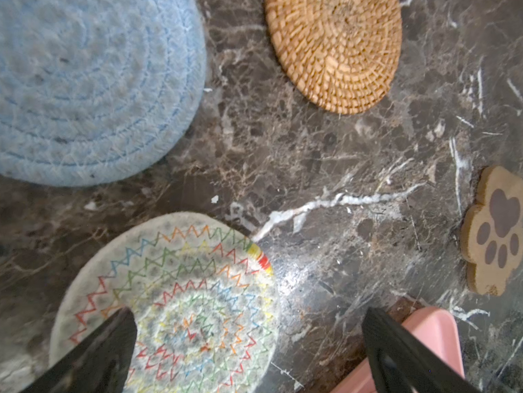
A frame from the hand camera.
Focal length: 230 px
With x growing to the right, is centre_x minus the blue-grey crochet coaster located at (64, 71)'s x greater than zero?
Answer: Yes
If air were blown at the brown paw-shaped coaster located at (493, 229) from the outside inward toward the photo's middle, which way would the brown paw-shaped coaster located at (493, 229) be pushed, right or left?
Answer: Left
